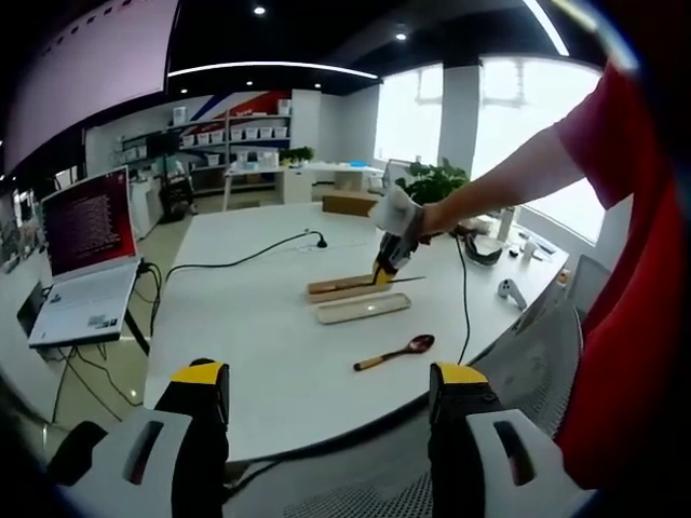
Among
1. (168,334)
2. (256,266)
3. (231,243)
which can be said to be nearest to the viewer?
(168,334)

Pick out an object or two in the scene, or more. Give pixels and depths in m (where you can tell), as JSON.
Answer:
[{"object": "open laptop", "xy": [86, 254]}, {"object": "potted plant", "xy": [436, 179], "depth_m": 1.037}]

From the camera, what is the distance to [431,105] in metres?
2.876

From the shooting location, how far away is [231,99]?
4351 millimetres

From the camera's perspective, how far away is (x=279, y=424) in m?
0.276

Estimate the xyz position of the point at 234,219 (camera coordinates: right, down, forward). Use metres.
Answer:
(-0.515, -0.207, 1.034)

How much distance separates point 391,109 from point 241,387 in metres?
4.926

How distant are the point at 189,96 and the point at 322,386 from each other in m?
6.931

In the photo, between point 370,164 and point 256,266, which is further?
point 370,164

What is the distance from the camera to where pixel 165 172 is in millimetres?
2953

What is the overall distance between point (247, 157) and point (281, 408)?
5.879 meters

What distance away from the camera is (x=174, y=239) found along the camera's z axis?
8.840ft

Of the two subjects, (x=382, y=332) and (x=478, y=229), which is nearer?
(x=382, y=332)

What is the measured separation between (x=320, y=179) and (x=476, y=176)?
374.1cm

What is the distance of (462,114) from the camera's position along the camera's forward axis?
2.297 meters

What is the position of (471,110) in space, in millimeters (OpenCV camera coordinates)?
(1753, -2000, 2149)

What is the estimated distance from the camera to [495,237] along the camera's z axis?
1131 millimetres

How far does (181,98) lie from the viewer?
12.328 feet
